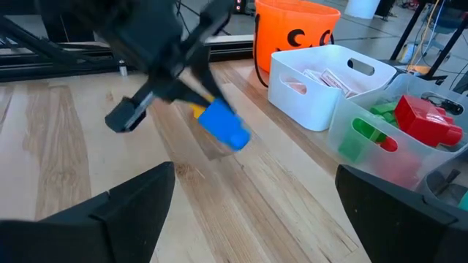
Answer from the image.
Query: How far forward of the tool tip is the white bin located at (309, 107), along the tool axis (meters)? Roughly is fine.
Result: 0.25 m
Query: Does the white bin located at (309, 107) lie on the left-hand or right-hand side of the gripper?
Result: right
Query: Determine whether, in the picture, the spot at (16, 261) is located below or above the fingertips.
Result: below
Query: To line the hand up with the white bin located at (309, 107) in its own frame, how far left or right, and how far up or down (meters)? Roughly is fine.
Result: 0.10 m to the right and 0.03 m down
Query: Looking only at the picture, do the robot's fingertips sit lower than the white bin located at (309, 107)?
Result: yes
